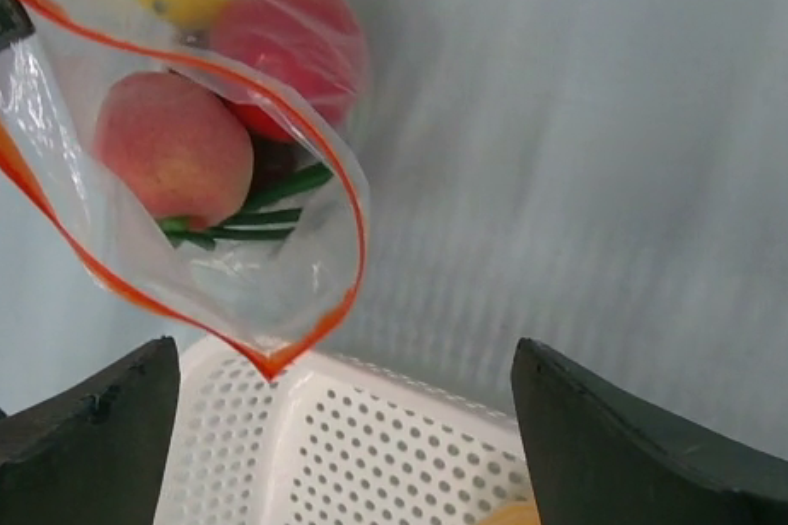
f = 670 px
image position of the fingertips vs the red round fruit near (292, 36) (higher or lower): Lower.
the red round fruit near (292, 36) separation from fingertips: 19.4 cm.
